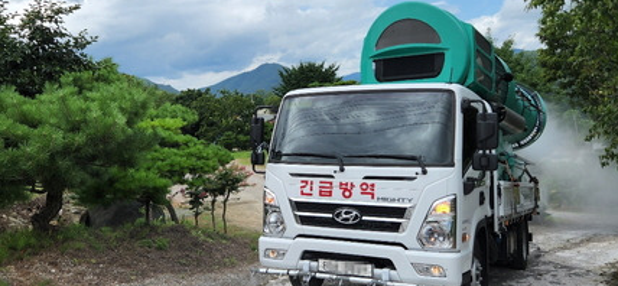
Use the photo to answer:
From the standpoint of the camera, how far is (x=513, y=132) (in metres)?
9.63

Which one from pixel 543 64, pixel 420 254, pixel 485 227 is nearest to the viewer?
pixel 420 254

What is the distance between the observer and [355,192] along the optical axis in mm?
5909

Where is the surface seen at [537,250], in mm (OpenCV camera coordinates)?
(4512, 2116, 12372)

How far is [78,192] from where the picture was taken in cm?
920

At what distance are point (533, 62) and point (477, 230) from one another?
2172 centimetres

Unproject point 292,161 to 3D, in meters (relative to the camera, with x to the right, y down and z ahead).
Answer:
(-0.17, 0.18, 6.31)

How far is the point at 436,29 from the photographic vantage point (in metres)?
7.46

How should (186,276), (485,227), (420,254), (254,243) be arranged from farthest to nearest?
(254,243) > (186,276) > (485,227) > (420,254)

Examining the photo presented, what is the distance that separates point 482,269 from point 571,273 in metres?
3.30

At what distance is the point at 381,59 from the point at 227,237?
511 cm

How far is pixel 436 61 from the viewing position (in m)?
7.44

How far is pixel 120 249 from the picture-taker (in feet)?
29.3

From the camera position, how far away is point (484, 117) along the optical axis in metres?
5.90

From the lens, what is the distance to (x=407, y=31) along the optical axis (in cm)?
766

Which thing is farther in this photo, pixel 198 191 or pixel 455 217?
pixel 198 191

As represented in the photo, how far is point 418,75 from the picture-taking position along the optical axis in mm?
7536

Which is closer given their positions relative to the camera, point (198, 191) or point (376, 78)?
point (376, 78)

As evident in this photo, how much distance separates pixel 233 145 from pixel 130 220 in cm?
3587

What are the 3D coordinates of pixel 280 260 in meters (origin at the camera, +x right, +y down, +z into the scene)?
(-0.29, 1.19, 6.19)

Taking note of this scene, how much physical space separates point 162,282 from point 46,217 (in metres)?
2.21

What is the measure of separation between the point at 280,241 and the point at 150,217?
19.9 feet
